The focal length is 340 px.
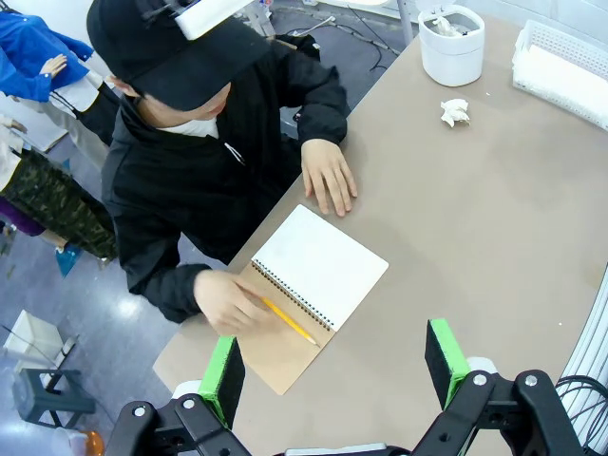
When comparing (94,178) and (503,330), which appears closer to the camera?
(503,330)

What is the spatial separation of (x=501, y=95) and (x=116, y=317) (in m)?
2.04

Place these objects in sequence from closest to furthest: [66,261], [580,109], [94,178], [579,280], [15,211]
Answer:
1. [579,280]
2. [580,109]
3. [15,211]
4. [66,261]
5. [94,178]

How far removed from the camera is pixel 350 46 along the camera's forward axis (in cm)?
215.3

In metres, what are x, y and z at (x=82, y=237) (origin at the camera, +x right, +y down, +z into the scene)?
(-1.288, 0.031, 1.722)

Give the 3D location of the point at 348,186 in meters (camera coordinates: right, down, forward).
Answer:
(0.081, -0.082, 0.610)

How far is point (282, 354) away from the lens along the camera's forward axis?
54.1 cm

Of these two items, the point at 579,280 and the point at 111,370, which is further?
the point at 111,370

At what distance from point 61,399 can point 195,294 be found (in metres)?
1.59

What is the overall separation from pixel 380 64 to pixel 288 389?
205.5 cm

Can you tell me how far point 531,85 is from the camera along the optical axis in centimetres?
57.4

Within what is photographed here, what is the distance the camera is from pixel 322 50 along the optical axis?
86.91 inches

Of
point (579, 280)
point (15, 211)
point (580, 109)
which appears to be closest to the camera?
point (579, 280)

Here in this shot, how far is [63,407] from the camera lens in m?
1.34

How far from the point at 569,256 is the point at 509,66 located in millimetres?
469

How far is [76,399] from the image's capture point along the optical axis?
145.6 cm

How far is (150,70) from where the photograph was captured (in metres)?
0.33

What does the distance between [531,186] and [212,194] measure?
0.59 meters

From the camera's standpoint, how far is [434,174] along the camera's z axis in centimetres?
58.8

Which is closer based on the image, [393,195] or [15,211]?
[393,195]

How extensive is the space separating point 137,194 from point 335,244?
1.170 feet

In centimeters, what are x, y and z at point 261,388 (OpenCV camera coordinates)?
(-6.8, 25.7, 52.8)

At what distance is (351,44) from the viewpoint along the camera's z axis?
215.6 cm
